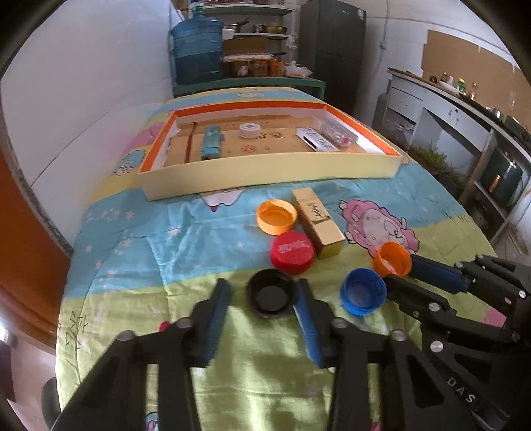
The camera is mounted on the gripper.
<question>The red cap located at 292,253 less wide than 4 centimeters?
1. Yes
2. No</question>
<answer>1.</answer>
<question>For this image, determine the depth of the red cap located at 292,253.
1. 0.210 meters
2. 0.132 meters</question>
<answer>2.</answer>
